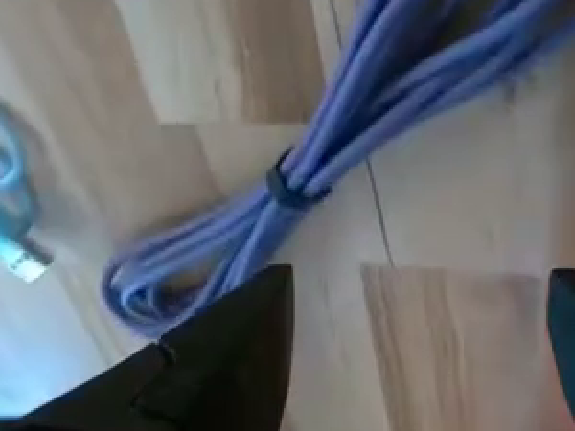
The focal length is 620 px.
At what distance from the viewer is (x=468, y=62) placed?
0.351ft

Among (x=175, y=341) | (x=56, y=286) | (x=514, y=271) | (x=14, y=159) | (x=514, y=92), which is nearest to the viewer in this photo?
(x=175, y=341)

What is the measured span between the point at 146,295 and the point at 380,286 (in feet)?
0.221

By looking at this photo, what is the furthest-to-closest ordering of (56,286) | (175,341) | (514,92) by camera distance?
(56,286) > (514,92) > (175,341)

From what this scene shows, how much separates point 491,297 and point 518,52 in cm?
6.5

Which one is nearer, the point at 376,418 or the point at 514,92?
the point at 514,92

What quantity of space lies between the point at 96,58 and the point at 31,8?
0.69 inches

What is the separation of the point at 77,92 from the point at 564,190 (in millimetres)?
115

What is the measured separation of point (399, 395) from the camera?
0.592ft

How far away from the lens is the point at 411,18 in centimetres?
10.5

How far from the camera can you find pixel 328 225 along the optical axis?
15.2 centimetres

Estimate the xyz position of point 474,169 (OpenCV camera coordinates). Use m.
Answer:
(0.040, -0.010, 0.129)

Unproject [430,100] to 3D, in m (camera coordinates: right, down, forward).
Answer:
(0.027, -0.022, 0.116)

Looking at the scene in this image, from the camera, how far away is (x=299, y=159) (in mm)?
132

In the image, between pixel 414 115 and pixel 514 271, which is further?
pixel 514 271

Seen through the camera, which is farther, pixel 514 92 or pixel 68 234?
pixel 68 234

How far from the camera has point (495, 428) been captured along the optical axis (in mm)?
174

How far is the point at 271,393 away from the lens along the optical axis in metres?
0.093

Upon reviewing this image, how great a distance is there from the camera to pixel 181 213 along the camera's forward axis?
16.7cm

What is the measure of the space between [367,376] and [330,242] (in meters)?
0.049

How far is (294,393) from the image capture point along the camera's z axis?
197mm

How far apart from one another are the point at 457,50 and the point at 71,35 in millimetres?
89

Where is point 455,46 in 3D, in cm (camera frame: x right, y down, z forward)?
(3.0, -3.0, 10.6)
